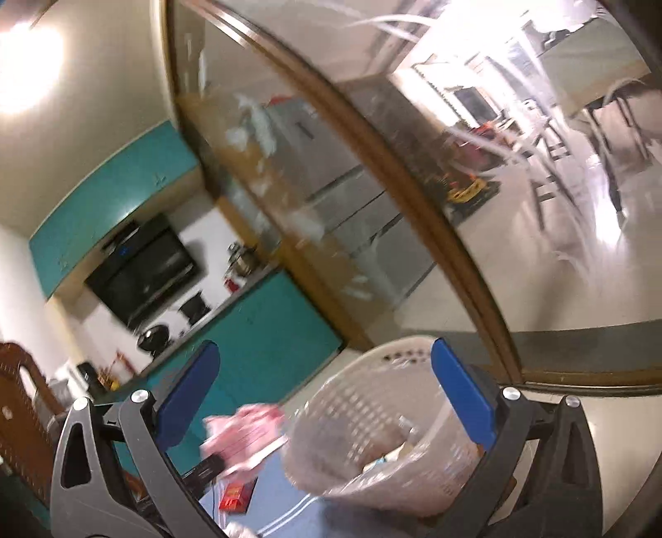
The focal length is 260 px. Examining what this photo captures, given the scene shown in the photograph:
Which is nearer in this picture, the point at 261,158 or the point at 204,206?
the point at 261,158

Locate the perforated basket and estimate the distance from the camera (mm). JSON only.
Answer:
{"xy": [356, 397], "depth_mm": 419}

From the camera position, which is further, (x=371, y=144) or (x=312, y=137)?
(x=312, y=137)

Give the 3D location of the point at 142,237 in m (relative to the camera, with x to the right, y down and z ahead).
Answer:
(-1.417, -0.242, 1.563)

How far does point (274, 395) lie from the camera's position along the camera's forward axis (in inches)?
60.67

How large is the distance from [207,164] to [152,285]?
3.539ft

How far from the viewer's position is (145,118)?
141.7 centimetres

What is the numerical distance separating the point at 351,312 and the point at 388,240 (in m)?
0.682

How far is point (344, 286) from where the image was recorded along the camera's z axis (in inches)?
45.07

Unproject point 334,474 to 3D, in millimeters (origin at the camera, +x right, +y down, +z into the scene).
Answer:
(11, 334, 316)

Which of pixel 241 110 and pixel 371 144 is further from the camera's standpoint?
pixel 241 110

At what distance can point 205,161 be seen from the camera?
1.789 m

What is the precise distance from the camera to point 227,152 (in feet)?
3.938

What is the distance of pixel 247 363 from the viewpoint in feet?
4.996

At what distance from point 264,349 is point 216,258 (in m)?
0.943

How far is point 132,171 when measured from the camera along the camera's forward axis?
148.4 centimetres

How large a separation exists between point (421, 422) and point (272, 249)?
1.677 m

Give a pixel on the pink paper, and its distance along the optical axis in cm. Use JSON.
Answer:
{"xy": [248, 431], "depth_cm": 21.2}

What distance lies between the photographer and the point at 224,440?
196mm

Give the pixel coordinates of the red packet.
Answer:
(236, 495)
